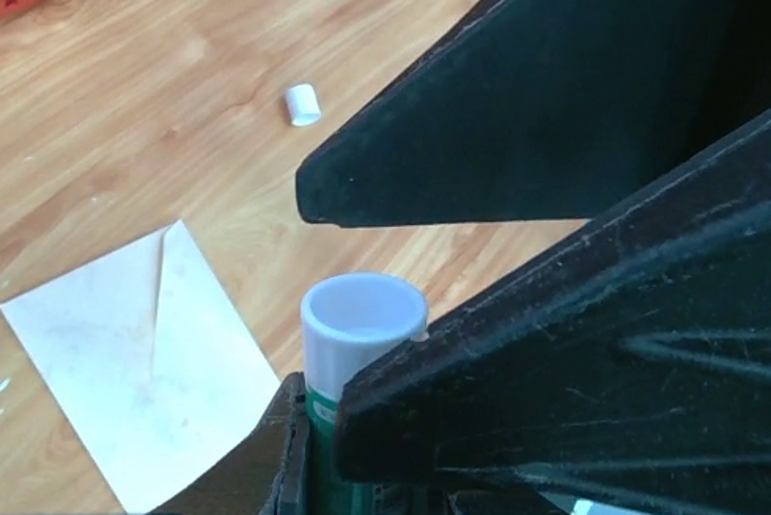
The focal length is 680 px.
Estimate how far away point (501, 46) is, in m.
0.116
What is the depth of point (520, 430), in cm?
8.1
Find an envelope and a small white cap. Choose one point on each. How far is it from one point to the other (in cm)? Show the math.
Envelope: pixel (136, 337), depth ≈ 38.6 cm
Small white cap: pixel (302, 98), depth ≈ 45.4 cm
Gap across the image ≈ 18.0 cm
Depth gap = 45.4 − 38.6 = 6.8 cm
Straight-line distance = √(gap across the image² + depth gap²) = √(18.0² + 6.8²) = 19.2 cm
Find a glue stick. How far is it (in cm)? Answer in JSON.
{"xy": [362, 309], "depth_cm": 10.3}
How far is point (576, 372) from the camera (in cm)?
7.5
